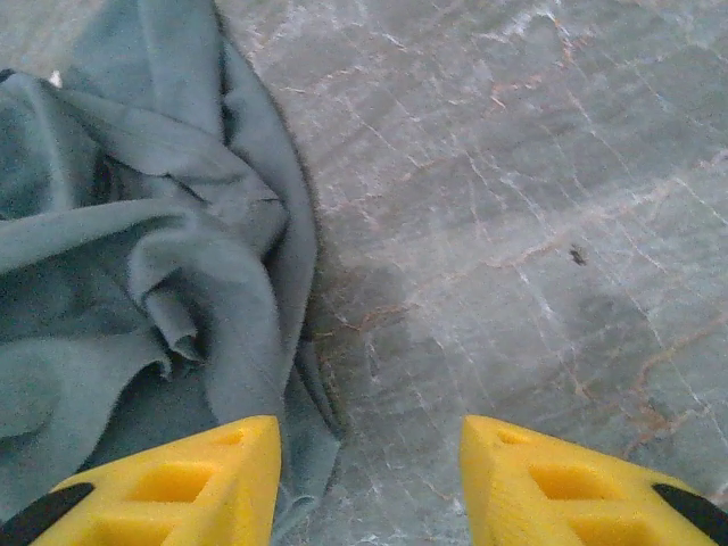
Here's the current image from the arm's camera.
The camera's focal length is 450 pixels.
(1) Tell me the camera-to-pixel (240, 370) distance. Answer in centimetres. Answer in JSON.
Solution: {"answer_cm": 15.3}
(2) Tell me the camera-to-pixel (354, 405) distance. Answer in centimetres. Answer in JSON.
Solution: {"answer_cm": 20.1}
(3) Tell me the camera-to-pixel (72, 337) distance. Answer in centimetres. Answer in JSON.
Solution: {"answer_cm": 14.6}
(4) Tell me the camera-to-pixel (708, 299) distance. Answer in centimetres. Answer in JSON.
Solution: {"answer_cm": 14.6}
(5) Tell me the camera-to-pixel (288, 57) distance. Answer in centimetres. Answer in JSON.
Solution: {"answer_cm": 24.4}
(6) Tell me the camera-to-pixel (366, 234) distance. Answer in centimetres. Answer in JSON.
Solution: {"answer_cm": 20.8}
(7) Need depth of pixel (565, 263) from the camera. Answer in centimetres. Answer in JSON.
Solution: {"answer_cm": 16.8}
